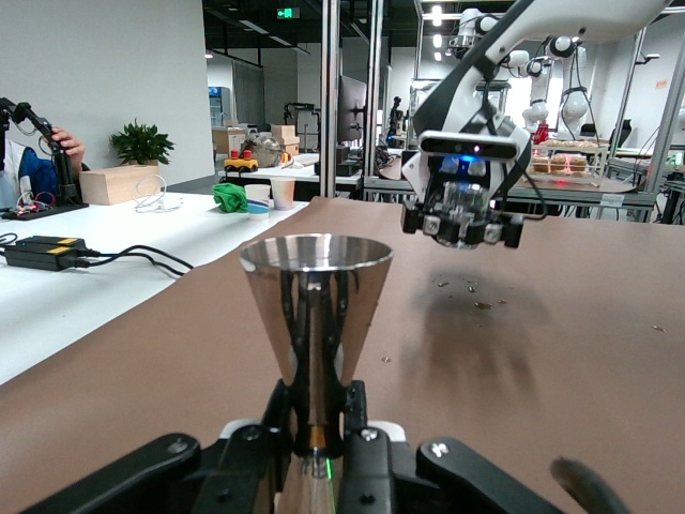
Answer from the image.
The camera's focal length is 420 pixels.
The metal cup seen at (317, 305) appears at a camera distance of 11.4 cm.
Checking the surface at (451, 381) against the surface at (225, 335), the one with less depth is the surface at (451, 381).
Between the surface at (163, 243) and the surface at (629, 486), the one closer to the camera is the surface at (629, 486).
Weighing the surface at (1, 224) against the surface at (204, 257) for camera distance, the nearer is the surface at (204, 257).
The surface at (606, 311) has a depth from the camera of 58.0 cm.
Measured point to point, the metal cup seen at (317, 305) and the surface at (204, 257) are 72.1 cm apart.
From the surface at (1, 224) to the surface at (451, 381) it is 109.7 cm.
